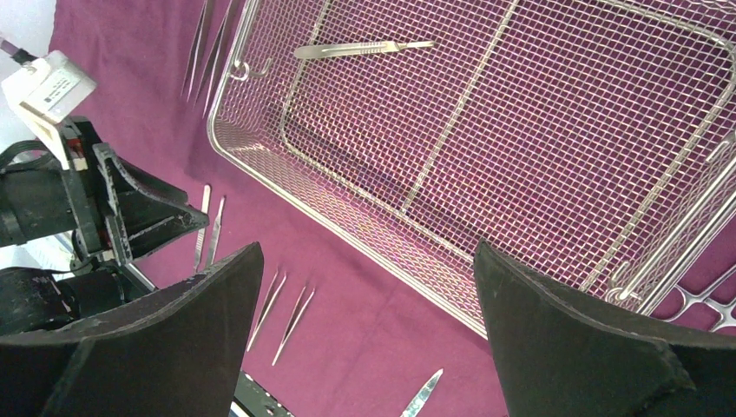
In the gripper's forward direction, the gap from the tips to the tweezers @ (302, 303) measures 8.8cm.
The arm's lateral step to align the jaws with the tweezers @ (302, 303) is 7.0cm left.
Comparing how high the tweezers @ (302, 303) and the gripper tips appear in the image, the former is lower.
